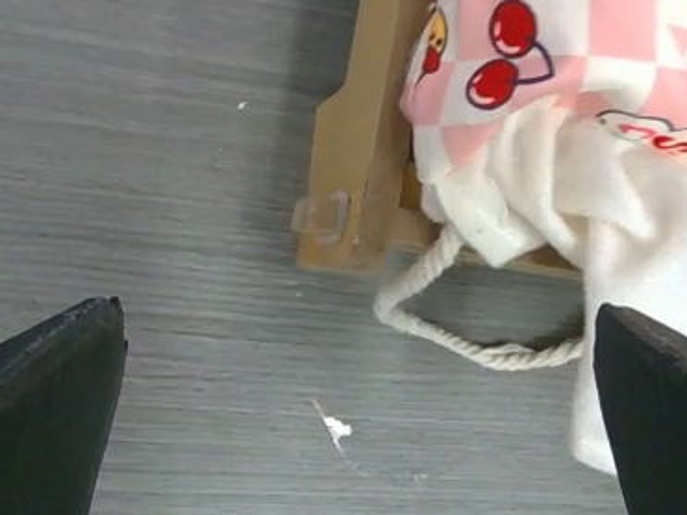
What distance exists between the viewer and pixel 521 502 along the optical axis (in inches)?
12.72

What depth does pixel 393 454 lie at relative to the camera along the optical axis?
0.313 m

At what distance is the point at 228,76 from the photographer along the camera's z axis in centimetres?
30.1

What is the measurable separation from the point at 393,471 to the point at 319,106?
5.64 inches

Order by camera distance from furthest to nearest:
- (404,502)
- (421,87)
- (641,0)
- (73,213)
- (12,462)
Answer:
(404,502), (73,213), (421,87), (641,0), (12,462)

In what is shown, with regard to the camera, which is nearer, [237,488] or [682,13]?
[682,13]

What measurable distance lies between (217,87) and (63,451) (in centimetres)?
20.1

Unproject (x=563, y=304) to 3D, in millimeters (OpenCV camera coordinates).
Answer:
(91, 19, 326)

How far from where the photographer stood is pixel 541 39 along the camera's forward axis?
0.166 metres

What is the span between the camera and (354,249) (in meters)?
0.205

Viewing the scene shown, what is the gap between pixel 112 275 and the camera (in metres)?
0.294

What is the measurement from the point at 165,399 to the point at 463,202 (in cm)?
15.7

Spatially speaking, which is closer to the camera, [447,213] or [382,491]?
[447,213]

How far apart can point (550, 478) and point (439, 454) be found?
1.92 inches

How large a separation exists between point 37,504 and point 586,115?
0.450 ft

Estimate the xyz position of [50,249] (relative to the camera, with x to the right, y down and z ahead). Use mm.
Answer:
(-104, -3, 290)

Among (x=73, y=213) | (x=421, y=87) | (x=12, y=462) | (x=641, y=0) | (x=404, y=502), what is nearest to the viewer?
(x=12, y=462)

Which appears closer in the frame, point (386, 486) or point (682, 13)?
point (682, 13)

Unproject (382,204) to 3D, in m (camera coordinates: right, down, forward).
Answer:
(0.010, -0.013, 0.203)

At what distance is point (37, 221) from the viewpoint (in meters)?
0.289

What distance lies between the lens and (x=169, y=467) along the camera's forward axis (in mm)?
298

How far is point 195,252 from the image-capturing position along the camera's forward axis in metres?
0.299
